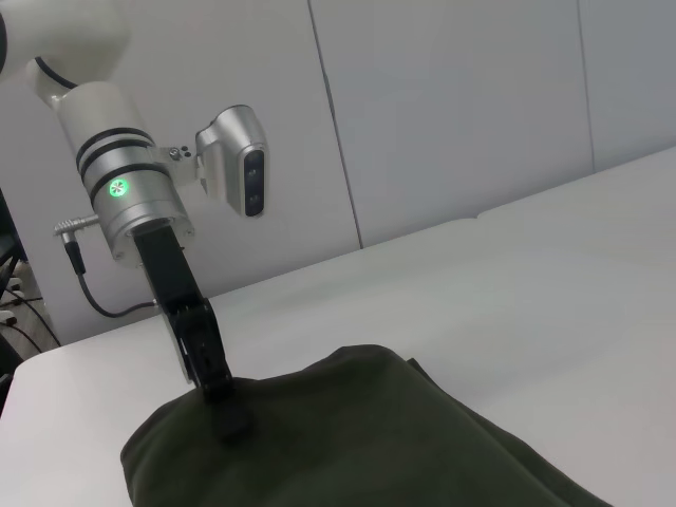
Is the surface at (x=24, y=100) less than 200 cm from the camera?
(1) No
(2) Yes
2
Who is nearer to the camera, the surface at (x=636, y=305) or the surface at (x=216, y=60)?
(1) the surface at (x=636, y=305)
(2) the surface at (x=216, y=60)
1
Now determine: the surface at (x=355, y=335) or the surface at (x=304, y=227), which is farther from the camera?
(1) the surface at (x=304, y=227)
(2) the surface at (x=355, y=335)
1
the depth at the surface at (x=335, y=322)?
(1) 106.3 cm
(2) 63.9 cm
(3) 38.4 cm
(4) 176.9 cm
2
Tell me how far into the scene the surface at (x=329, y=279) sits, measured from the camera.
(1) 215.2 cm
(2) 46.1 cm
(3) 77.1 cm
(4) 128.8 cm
3
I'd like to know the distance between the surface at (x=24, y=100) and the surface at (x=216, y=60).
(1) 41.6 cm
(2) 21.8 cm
2
